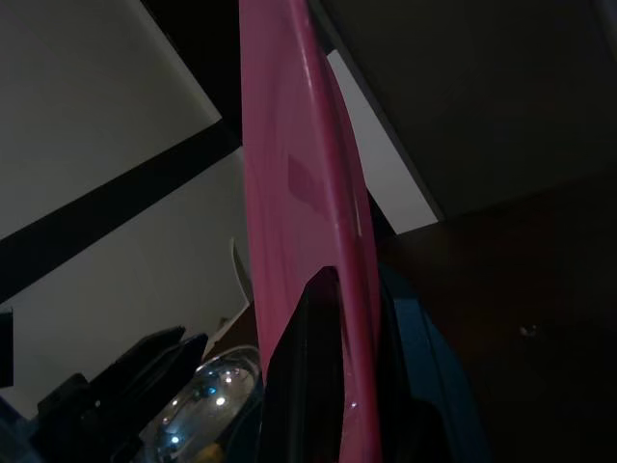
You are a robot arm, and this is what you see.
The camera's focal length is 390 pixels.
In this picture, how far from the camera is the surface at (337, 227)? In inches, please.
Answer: ~2.9 inches.
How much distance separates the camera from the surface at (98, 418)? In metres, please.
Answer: ~0.229 metres.
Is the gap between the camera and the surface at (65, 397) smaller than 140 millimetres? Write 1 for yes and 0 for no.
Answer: 0
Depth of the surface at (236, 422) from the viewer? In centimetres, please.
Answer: ~39.4 centimetres.
